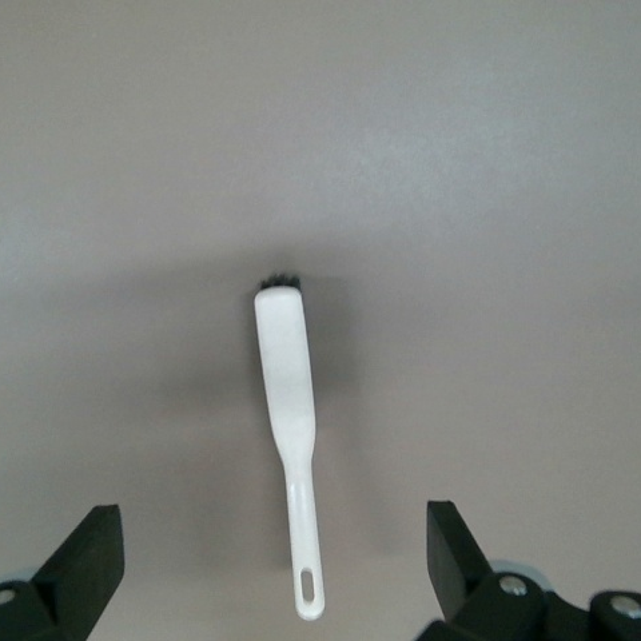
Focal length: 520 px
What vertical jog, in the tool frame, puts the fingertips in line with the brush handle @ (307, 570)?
Move 181 millimetres down.
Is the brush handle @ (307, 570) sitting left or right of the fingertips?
Easy: right.
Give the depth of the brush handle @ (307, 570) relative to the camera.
Estimated at 435 millimetres.
